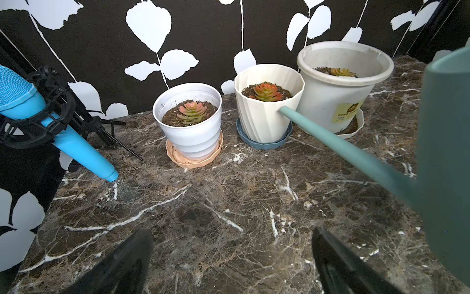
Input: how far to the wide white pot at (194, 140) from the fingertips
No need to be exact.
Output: 22 centimeters.
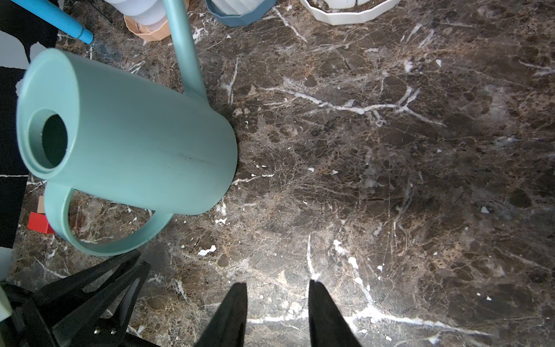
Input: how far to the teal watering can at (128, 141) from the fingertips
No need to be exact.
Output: 16 centimeters.
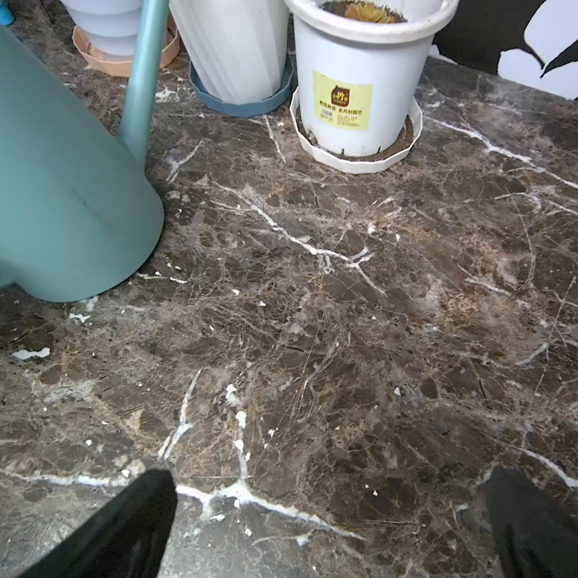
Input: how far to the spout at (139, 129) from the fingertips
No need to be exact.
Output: 33 centimeters.
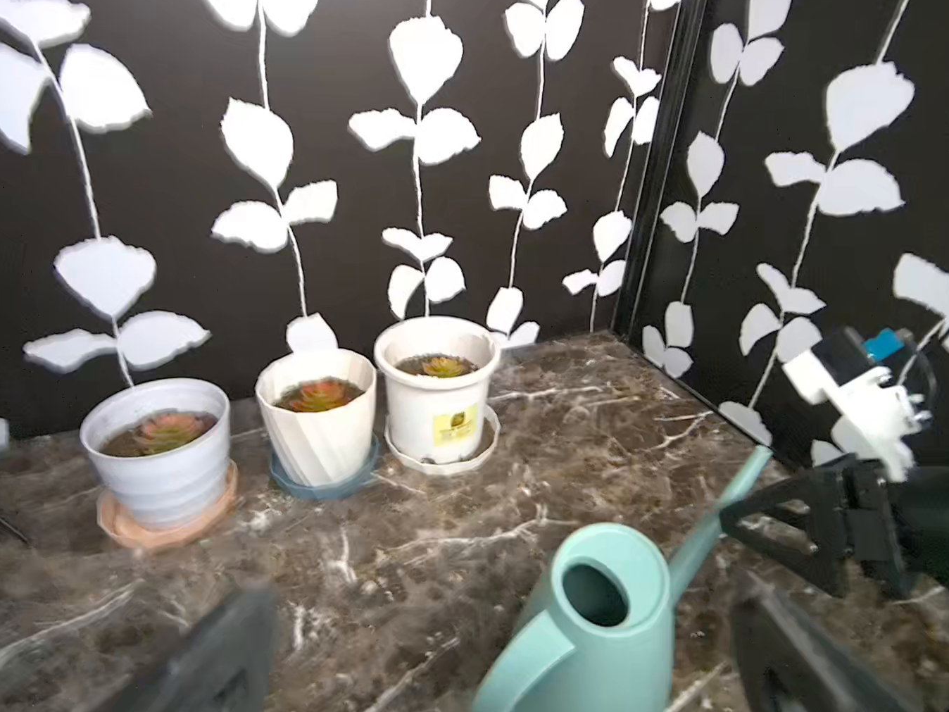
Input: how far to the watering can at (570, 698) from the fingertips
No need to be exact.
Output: 29 centimeters.
